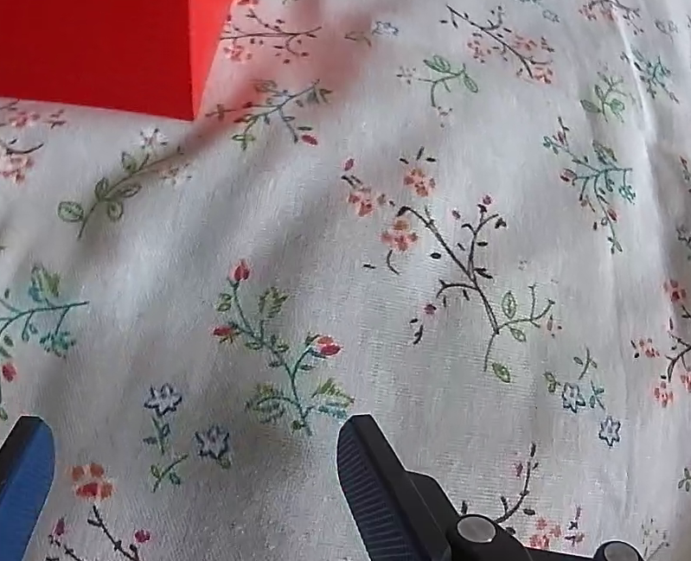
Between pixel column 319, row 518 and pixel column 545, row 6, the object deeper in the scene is pixel column 545, row 6.
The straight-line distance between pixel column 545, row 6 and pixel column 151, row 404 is 26.0 centimetres.
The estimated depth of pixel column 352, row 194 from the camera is 16.6 centimetres.
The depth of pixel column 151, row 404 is 13.2 centimetres.
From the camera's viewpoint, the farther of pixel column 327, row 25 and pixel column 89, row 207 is pixel column 327, row 25.
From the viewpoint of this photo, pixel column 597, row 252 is 18.0 centimetres away.
